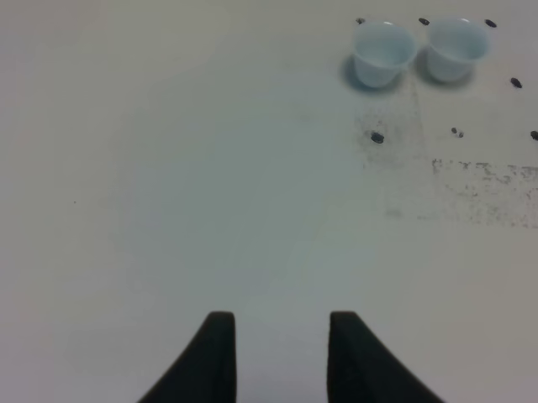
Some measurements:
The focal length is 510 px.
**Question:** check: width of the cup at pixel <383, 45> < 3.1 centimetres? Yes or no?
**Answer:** No

